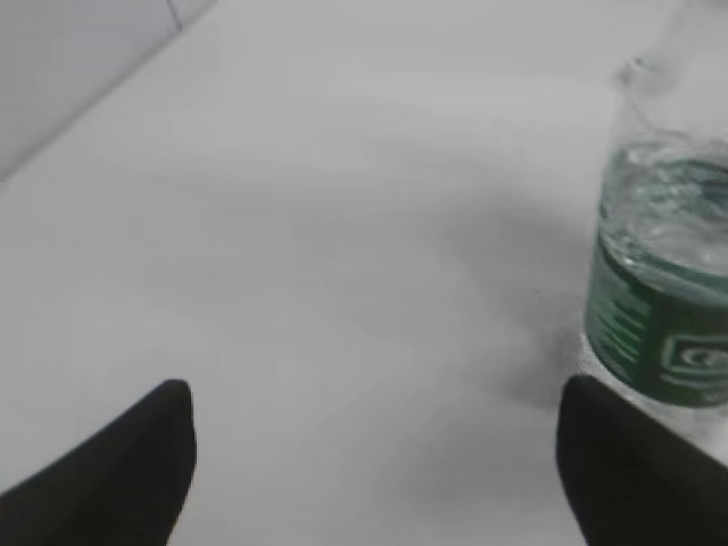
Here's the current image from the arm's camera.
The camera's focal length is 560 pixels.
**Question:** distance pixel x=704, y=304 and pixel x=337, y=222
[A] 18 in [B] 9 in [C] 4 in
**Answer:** [B]

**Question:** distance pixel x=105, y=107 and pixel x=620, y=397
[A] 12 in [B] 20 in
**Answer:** [B]

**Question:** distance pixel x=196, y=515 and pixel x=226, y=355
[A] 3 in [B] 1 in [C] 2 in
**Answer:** [A]

